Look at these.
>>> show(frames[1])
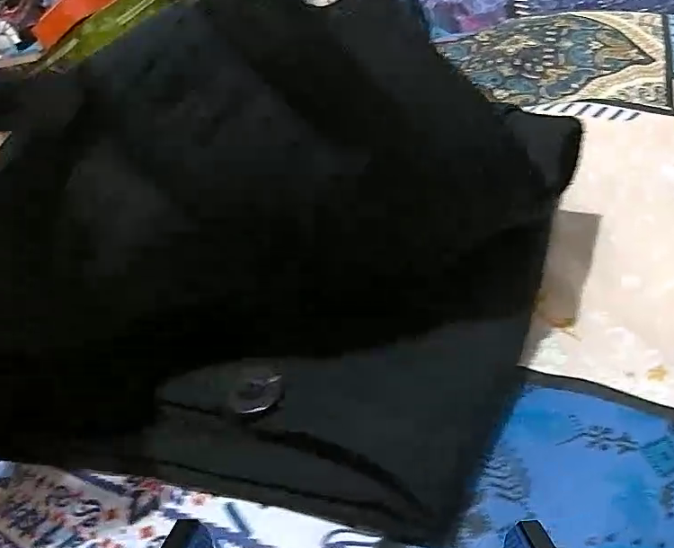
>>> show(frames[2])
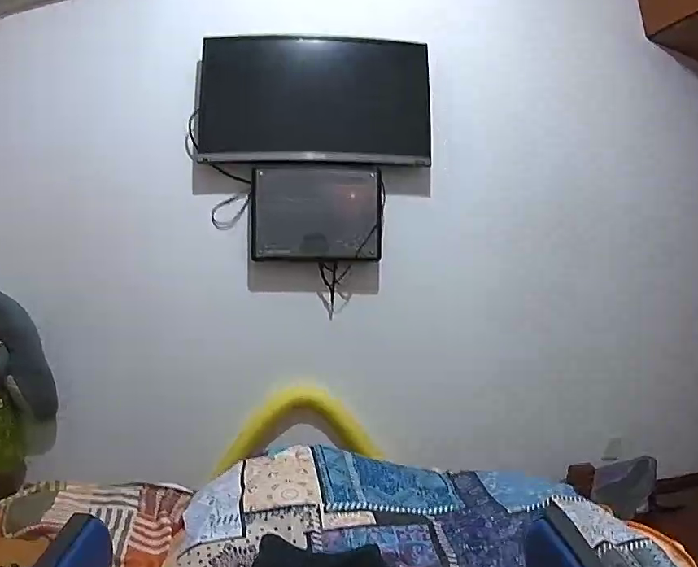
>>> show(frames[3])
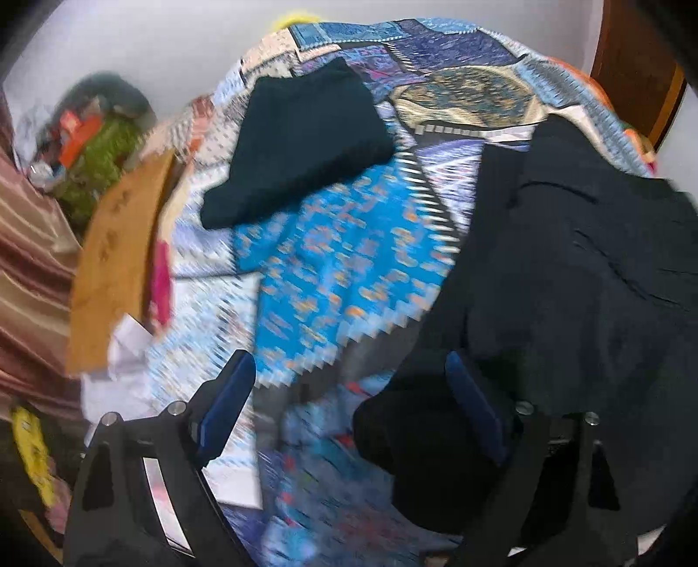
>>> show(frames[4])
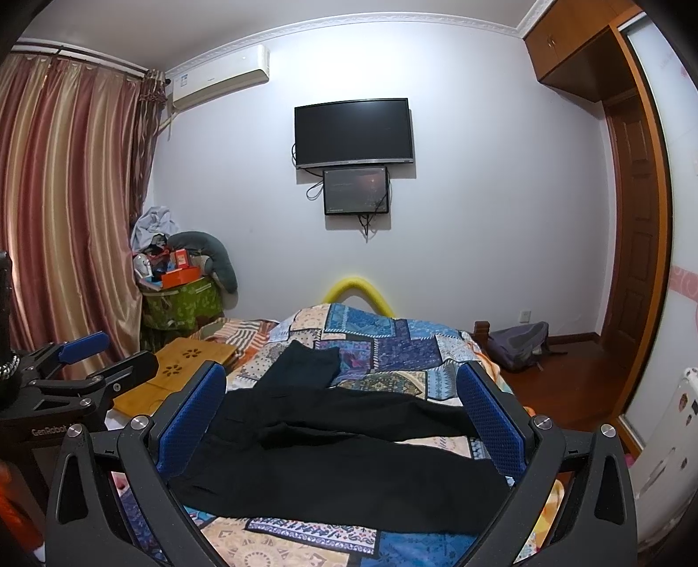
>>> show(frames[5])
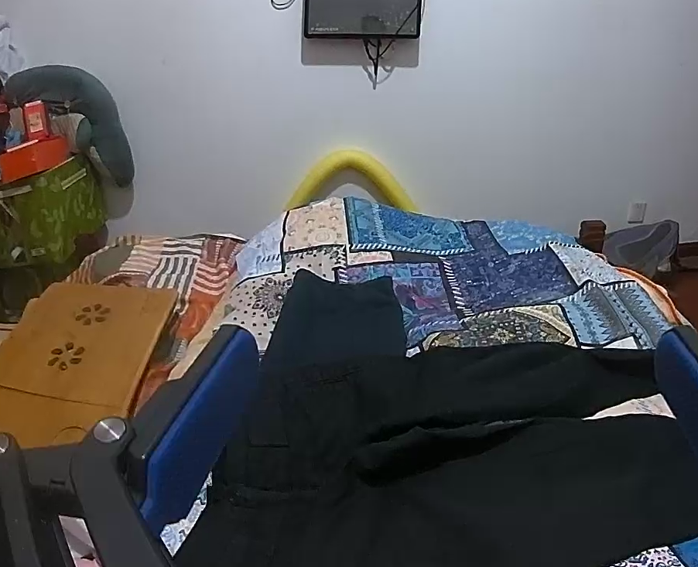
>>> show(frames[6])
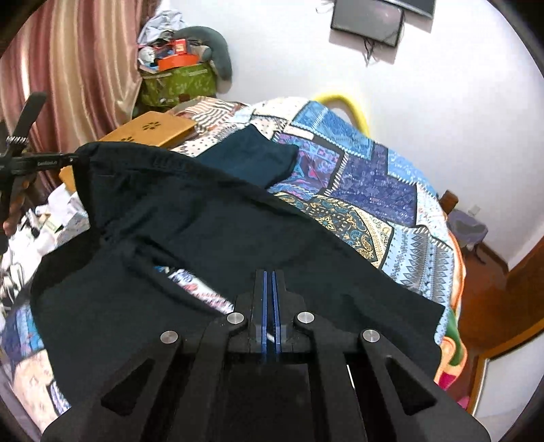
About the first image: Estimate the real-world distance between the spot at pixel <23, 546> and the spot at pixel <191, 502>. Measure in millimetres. approximately 70 millimeters
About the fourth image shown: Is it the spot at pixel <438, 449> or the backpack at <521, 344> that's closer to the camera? the spot at pixel <438, 449>
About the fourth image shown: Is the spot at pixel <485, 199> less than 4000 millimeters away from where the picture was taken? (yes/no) yes
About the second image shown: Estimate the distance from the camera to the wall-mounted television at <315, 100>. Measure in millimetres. approximately 1481 millimeters
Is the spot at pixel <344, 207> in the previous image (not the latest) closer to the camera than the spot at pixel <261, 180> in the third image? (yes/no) no
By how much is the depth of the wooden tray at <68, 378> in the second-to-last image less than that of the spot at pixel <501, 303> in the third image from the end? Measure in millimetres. 961 millimeters
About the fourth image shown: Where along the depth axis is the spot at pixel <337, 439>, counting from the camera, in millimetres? approximately 380 millimeters
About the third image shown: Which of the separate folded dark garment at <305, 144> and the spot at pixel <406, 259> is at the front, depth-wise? the spot at pixel <406, 259>
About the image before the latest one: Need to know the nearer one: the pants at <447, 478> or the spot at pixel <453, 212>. the pants at <447, 478>
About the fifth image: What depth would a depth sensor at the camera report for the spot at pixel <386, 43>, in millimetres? approximately 1478 millimeters
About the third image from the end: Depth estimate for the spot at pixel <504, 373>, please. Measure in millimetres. approximately 1404 millimeters
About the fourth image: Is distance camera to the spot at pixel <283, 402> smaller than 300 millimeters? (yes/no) no
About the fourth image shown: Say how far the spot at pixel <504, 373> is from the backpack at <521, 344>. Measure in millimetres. approximately 201 millimeters
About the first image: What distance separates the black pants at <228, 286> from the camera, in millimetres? approximately 156 millimeters
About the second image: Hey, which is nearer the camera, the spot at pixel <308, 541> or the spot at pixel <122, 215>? the spot at pixel <308, 541>
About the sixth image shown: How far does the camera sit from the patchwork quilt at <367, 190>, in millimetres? approximately 429 millimeters
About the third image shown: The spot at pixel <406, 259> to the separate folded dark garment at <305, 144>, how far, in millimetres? approximately 205 millimeters
